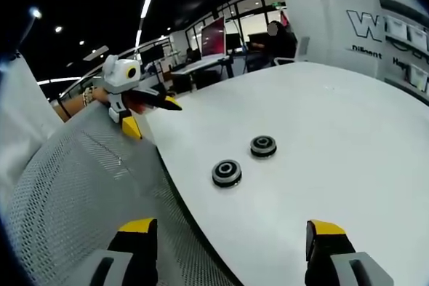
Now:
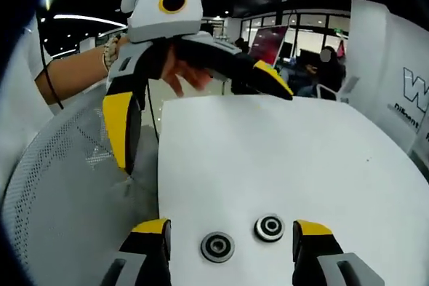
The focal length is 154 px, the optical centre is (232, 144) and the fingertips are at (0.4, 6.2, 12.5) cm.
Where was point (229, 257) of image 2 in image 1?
[239, 176]
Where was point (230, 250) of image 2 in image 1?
[237, 170]
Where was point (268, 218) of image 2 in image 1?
[259, 138]
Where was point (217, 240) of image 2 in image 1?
[224, 164]
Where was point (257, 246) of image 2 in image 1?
[257, 162]
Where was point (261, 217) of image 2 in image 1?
[253, 139]
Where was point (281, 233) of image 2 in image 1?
[274, 146]
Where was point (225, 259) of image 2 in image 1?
[235, 178]
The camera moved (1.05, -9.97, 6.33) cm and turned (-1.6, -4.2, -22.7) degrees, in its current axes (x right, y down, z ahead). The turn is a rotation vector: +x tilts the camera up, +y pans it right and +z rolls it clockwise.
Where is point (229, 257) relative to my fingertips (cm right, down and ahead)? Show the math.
In image 1: (239, 176)
Lens distortion: too large to triangulate
Estimated depth ≈ 15.2 cm
Right of the camera ≈ -0.3 cm
Down from the camera ≈ 13.9 cm
From the fingertips = (right, down, depth) − fingertips = (-0.3, 13.9, 15.2) − (0.4, 6.2, 12.5) = (-0.7, 7.7, 2.7) cm
Between the fingers? no
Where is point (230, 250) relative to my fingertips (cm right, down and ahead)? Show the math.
In image 1: (237, 170)
Lens distortion: too large to triangulate
Estimated depth ≈ 15.6 cm
Right of the camera ≈ -0.3 cm
Down from the camera ≈ 13.0 cm
From the fingertips = (right, down, depth) − fingertips = (-0.3, 13.0, 15.6) − (0.4, 6.2, 12.5) = (-0.7, 6.8, 3.1) cm
Between the fingers? no
